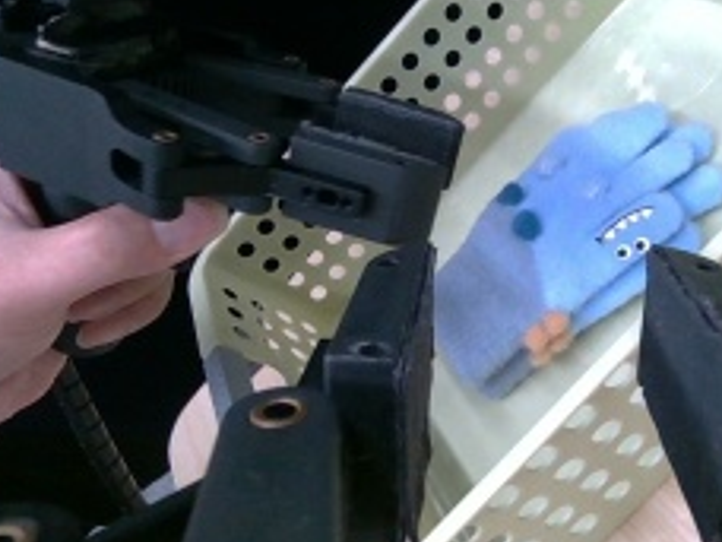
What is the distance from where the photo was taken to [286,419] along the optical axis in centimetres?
7.1

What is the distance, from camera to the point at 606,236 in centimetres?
25.1

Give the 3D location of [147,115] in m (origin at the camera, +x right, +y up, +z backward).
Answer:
(-0.051, 0.038, -0.177)

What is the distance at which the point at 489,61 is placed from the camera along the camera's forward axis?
33.3cm

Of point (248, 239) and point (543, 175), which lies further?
point (248, 239)

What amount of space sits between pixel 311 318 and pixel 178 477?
138 mm

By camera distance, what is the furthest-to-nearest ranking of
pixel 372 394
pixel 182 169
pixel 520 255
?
pixel 520 255, pixel 182 169, pixel 372 394

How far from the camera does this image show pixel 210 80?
8.85 inches

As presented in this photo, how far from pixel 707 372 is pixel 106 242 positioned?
0.583ft

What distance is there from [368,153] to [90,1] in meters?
0.097

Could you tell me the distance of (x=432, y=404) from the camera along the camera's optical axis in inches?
11.94

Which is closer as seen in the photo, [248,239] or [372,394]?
[372,394]

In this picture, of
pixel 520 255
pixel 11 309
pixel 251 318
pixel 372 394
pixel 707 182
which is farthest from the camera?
pixel 251 318

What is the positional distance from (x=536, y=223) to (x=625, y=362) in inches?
4.59

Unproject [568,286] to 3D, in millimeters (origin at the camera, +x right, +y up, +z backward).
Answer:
(79, -6, -254)

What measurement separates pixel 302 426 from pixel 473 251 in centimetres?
22.7

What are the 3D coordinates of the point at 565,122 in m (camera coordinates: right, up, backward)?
(0.100, 0.073, -0.326)

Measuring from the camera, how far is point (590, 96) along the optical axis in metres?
0.322

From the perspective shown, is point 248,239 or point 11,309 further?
point 248,239

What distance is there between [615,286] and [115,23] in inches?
7.41

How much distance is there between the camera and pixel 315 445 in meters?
0.066

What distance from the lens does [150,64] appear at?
212 millimetres

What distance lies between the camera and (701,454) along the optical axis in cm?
7.6
